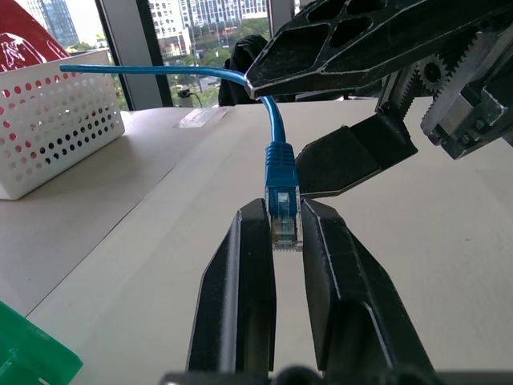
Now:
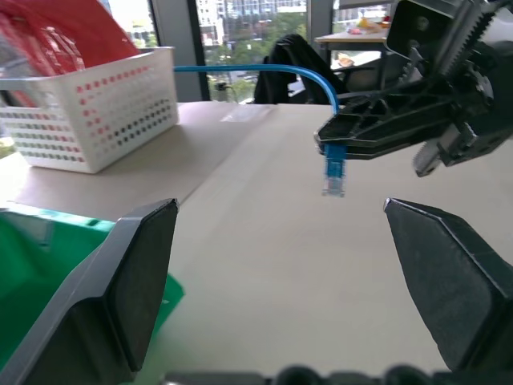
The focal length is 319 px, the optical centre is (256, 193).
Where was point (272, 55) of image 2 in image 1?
[234, 57]
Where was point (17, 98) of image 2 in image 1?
out of view
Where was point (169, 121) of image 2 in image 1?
[112, 132]
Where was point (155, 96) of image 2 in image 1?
[91, 105]
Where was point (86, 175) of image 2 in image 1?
[4, 202]
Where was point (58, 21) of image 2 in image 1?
out of view
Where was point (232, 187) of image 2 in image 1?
[174, 203]
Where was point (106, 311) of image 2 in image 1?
on the gripper
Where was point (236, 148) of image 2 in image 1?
[185, 157]
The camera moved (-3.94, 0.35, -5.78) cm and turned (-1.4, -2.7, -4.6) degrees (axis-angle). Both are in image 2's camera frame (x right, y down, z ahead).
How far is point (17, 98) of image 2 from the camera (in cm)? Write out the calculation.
Match in image 1: out of view, so can't triangulate
Estimated depth: about 41.0 cm
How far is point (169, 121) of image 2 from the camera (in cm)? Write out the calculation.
Match in image 1: (112, 132)
Lens distortion: small
With the camera's turn undone = (112, 132) rotated by (1.4, 2.7, 4.6) degrees = (135, 115)
Disparity in x = 135 - 169 = -34 px
Pixels from centre = 135 - 256 = -121 px
Depth = (focal length * move right - pixels from centre * move ahead) / disparity = (319 * (-3.94) - (-121) * (-5.78)) / (-34) = (-1256.86 - 699.38) / (-34) = -1956.24 / (-34) = 57.5 cm
